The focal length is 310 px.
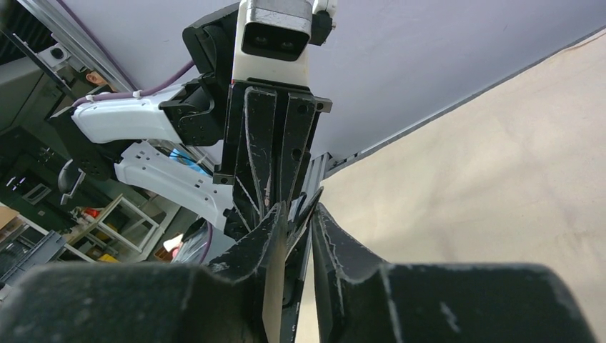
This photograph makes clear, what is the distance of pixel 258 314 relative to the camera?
0.063m

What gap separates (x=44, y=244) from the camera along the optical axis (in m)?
2.715

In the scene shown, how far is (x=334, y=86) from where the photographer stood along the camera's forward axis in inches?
26.85

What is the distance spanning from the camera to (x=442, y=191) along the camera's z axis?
42.9 cm

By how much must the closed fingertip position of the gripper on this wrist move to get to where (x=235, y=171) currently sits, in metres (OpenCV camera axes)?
(-0.053, -0.018, 0.106)

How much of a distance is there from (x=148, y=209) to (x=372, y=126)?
4.496m

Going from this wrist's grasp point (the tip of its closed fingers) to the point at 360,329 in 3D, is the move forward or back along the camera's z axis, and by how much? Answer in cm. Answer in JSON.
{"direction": "back", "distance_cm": 9.9}

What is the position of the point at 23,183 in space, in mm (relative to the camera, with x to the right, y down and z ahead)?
(-3623, 141, 3987)

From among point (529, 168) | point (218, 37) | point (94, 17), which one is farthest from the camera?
point (94, 17)

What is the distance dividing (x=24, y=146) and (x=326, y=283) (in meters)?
5.468

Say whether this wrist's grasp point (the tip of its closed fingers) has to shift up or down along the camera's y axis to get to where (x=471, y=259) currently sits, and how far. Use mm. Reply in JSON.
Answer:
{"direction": "down", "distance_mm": 78}

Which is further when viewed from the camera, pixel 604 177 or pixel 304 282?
pixel 304 282

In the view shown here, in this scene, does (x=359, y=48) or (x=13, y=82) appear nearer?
(x=359, y=48)

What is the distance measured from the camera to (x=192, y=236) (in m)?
0.959

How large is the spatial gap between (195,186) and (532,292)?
49.3 cm

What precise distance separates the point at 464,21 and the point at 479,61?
0.084 m

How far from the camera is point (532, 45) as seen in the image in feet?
1.844

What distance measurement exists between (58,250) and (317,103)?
11.309 feet

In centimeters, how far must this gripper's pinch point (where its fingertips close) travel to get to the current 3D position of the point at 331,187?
49.4

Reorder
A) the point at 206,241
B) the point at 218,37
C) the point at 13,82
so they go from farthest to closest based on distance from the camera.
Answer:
the point at 13,82, the point at 206,241, the point at 218,37

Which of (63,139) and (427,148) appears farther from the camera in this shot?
(427,148)

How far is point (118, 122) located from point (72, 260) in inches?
136.46

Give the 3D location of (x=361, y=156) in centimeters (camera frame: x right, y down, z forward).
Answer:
(12.8, -3.4, 66.4)

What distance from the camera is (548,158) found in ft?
1.173

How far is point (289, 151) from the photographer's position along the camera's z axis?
224 millimetres

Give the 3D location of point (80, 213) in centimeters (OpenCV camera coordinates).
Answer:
(-288.1, 53.2, 399.3)

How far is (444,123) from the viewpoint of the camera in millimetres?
537
